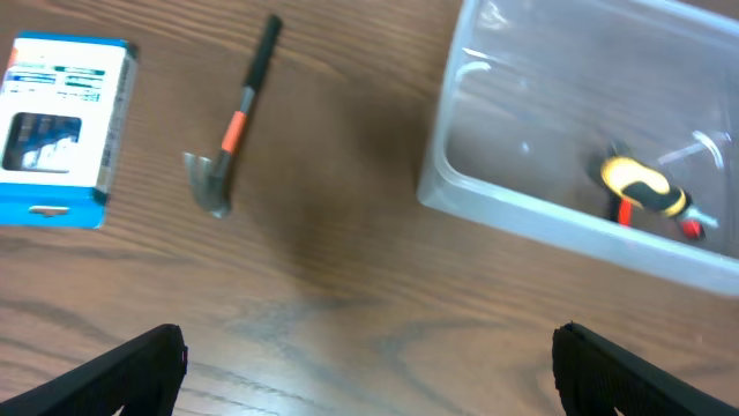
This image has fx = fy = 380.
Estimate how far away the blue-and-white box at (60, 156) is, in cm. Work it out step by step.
Actual size ≈ 14.9 cm
Opposite edges: (55, 226), (71, 36)
Apparent size = √((71 - 55)² + (226 - 36)²) = 191 px
Distance from the camera = focal length × actual size / apparent size = 380 × 14.9 / 191 = 29.6 cm
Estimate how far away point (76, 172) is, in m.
0.267
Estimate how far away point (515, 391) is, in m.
0.287
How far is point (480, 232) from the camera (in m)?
0.315
